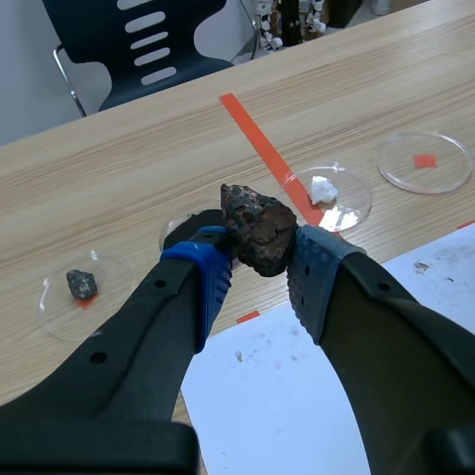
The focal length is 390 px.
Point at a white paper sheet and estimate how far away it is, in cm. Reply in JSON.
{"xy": [268, 406], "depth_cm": 27.7}
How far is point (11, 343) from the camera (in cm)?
33.7
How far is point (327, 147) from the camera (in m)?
0.432
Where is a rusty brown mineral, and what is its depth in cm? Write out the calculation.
Location: (262, 223)
Endpoints: (240, 260), (266, 196)
Apparent span = √((266 - 240)² + (260 - 196)²) = 69 px
Physical span ≈ 2.6 cm
Distance from the camera = focal length · physical span / apparent span = 390 · 2.6 / 69 = 14.7 cm
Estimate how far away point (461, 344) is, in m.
0.078
